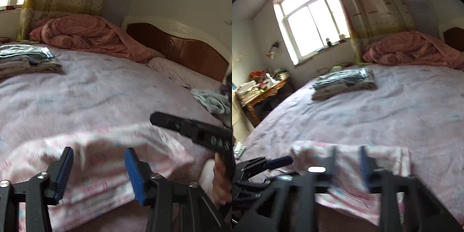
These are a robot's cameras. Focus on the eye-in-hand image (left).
[request] distance the bed located at column 59, row 110 and the crumpled pale garment located at column 209, row 101
[reply] ~65.3 cm.
[request] farther from camera: pixel column 211, row 92 or the bed located at column 59, row 110?
[reply] Pixel column 211, row 92.
[request] Estimate the camera's range to the bunched pink quilt located at column 89, row 33.
[reply] ~89.9 cm.
[request] From this vantage point, how far off is the brown wooden headboard located at column 180, row 48?
[reply] ~106.6 cm.
[request] Tell which is farther away: the crumpled pale garment located at column 209, row 101 or pixel column 39, row 112.
[reply] The crumpled pale garment located at column 209, row 101.
[request] Which one is more distant from the lens: pixel column 130, row 192 or pixel column 77, row 102?
[reply] Pixel column 77, row 102.
[request] Which is farther from the spot the photo was taken from, pixel column 143, row 169 or pixel column 141, row 117?
[reply] Pixel column 141, row 117.
